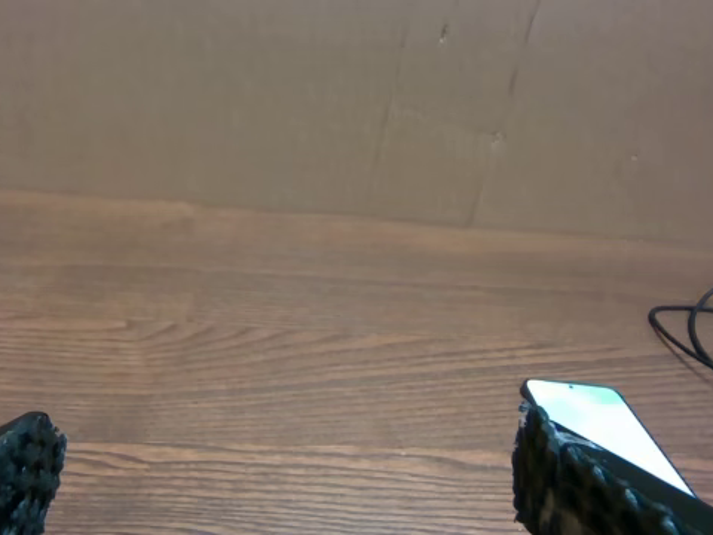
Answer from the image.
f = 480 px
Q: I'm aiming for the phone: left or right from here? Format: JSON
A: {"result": "right"}
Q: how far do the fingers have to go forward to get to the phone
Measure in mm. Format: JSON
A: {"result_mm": 203}
